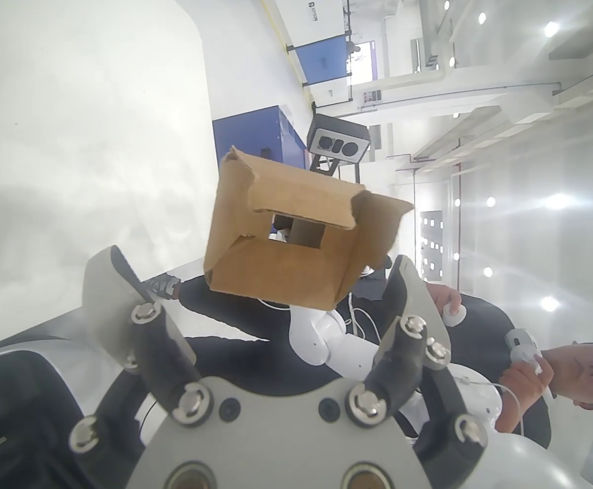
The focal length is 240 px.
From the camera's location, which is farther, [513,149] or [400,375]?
[513,149]

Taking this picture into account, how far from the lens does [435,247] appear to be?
6.958m

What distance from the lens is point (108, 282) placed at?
0.073m

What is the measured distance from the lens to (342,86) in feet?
17.381

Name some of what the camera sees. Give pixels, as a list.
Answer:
- carton [292,233]

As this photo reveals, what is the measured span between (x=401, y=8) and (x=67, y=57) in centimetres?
750.5

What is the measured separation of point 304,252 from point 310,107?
6690 mm

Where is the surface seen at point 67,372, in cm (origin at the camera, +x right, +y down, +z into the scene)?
(-56.8, 31.8, 51.3)

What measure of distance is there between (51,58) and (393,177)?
7.886 m

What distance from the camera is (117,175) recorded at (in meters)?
0.349

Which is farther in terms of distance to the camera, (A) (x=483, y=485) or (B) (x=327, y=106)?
(B) (x=327, y=106)

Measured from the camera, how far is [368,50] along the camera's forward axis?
5.490 m

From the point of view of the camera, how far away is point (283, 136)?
776 millimetres

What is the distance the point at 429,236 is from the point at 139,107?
7807 mm

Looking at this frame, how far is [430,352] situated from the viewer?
0.081 m

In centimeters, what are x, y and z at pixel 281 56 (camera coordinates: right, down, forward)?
(-23.9, -309.7, 377.6)

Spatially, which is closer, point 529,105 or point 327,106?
point 529,105

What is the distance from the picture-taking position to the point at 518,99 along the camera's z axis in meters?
4.495
